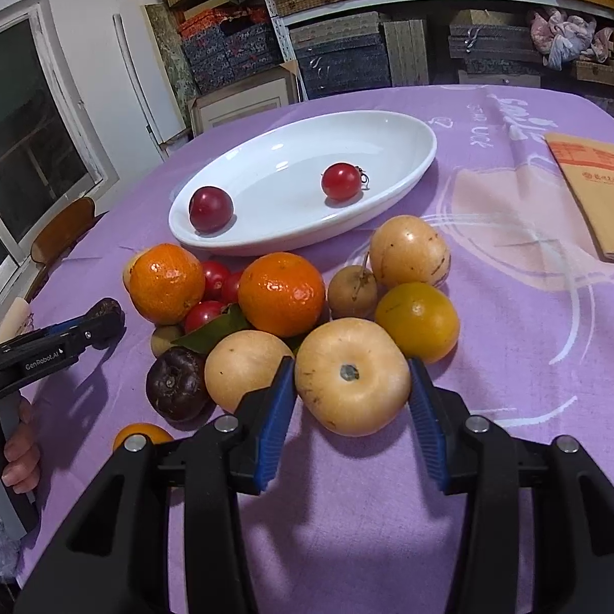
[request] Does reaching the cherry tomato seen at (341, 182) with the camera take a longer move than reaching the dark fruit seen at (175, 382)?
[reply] yes
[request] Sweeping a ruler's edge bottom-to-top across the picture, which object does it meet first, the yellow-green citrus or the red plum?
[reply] the yellow-green citrus
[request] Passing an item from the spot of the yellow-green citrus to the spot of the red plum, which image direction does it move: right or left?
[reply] left
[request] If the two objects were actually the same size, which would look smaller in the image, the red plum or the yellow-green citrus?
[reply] the red plum
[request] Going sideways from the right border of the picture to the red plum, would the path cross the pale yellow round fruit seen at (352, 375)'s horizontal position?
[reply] yes
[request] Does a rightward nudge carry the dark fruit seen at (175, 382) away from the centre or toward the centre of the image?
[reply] toward the centre
